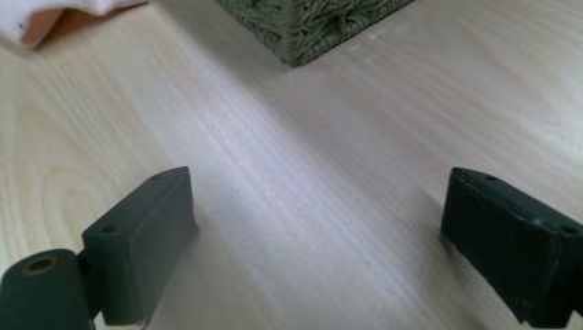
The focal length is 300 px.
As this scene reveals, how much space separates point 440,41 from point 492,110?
0.142 feet

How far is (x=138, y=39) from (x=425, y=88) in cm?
13.5

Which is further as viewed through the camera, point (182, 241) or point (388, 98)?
point (388, 98)

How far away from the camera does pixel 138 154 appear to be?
11.1 cm

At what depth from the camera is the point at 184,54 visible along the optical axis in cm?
13.7

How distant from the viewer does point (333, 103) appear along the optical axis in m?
0.124

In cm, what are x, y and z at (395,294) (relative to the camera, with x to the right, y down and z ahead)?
(3.1, 3.9, 8.8)

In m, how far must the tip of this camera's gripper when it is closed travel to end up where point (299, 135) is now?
0.019

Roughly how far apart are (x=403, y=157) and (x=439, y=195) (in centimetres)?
1.8

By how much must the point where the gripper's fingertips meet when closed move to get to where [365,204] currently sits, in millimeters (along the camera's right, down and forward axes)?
(16, 7, -10)

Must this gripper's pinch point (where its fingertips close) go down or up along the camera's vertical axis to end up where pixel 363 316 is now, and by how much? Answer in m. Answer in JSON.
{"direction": "down", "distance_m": 0.037}

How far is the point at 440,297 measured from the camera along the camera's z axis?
3.44 inches

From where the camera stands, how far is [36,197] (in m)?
0.104

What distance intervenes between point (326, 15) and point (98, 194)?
4.49 inches

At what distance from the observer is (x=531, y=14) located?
0.149m

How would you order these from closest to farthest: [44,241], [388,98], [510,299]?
[510,299] < [44,241] < [388,98]

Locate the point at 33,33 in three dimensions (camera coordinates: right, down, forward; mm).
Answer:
(-126, -64, 145)

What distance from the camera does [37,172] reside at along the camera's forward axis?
10.8cm

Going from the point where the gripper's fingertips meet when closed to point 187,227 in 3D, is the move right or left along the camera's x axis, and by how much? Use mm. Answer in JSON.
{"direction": "left", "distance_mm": 38}

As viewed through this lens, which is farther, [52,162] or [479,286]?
[52,162]

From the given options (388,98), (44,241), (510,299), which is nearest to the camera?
(510,299)

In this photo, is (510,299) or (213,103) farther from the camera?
(213,103)

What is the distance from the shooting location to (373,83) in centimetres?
12.9

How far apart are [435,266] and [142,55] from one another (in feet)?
0.482

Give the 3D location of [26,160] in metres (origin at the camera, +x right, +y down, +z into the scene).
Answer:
(-0.099, -0.002, 0.111)

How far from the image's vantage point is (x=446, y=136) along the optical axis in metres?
0.115

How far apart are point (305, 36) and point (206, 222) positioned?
0.282 feet
